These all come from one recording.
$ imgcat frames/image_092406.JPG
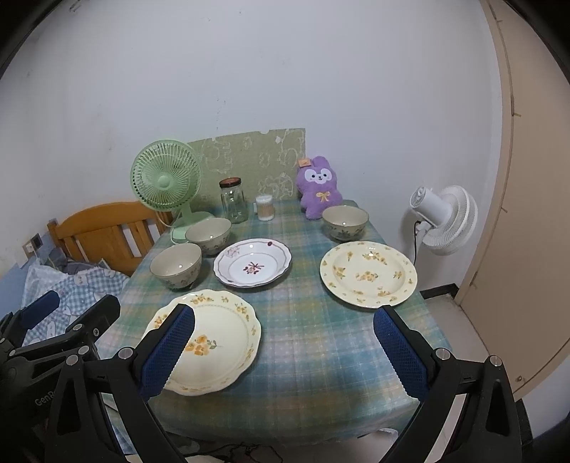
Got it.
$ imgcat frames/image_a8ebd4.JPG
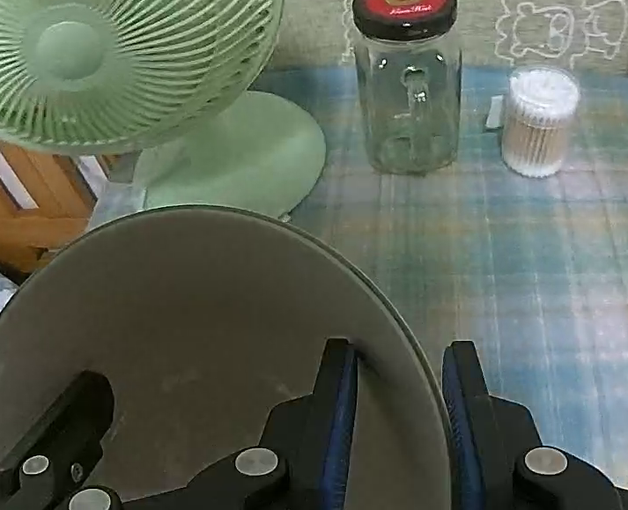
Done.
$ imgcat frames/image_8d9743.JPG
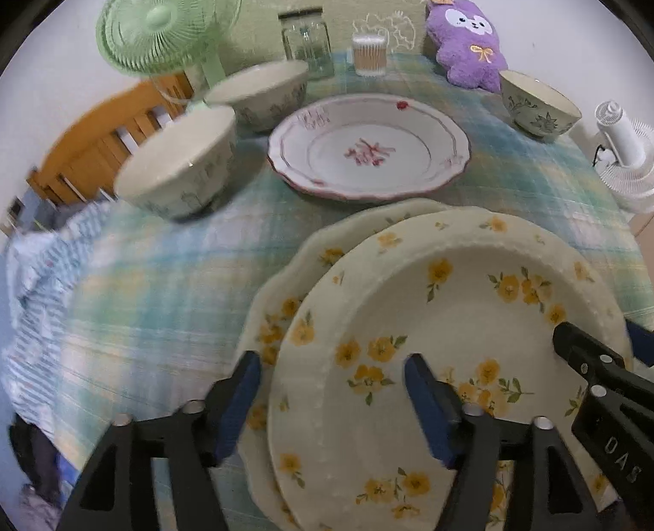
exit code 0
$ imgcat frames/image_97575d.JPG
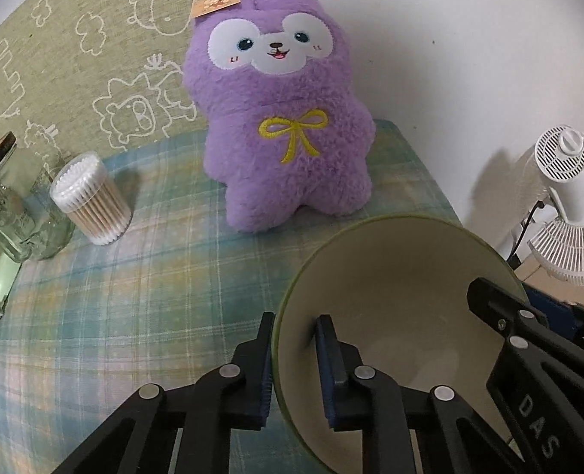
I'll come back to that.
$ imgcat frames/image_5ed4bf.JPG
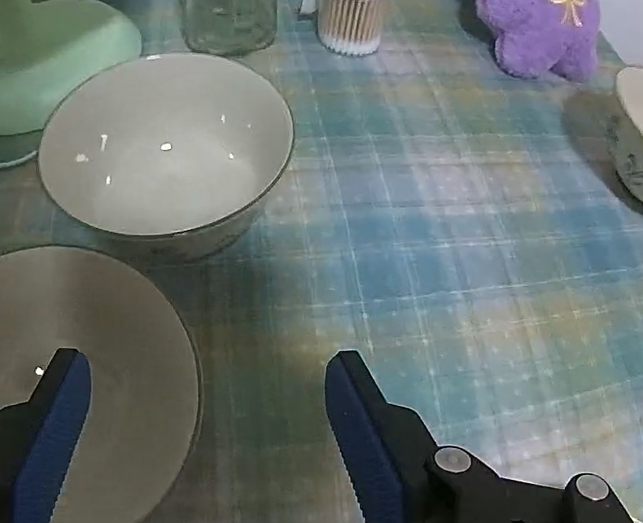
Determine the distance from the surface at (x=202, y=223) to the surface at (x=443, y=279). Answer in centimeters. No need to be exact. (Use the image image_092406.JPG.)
141 centimeters
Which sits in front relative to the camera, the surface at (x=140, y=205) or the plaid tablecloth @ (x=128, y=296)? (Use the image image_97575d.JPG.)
the plaid tablecloth @ (x=128, y=296)
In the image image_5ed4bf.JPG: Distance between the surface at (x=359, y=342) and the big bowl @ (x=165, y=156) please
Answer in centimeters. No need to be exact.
15 centimeters
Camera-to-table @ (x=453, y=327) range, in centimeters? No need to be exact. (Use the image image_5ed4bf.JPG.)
27 centimeters
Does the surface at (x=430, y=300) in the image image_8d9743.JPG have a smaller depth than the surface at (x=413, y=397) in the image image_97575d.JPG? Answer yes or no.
no
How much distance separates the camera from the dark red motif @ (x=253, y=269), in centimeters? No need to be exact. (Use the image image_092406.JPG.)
50 centimeters
